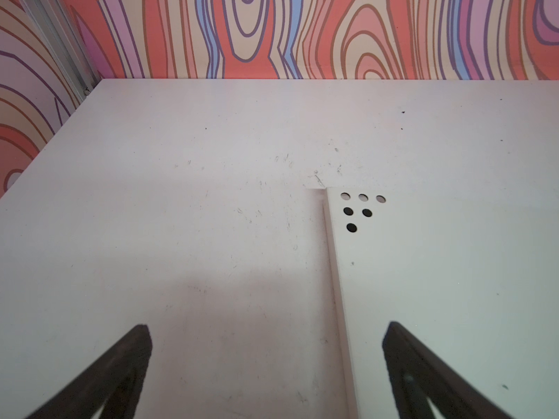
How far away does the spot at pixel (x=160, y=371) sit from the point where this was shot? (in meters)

Relative to the camera, the spot at pixel (x=160, y=371) sits at a depth of 0.138 meters.

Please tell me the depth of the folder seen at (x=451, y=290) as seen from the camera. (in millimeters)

The estimated depth of the folder seen at (x=451, y=290) from the camera is 176 millimeters.

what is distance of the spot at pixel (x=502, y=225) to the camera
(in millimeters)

From where the picture was taken, the spot at pixel (x=502, y=225) is about 214 millimeters away.

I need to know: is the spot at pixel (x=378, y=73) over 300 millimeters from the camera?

yes

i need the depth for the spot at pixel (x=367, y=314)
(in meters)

In this image, the depth of the spot at pixel (x=367, y=314) is roughly 0.156 meters.

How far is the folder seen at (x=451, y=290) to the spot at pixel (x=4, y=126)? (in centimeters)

Measured point to point, the folder seen at (x=451, y=290) and the spot at pixel (x=4, y=126) are 48.5 centimeters apart.

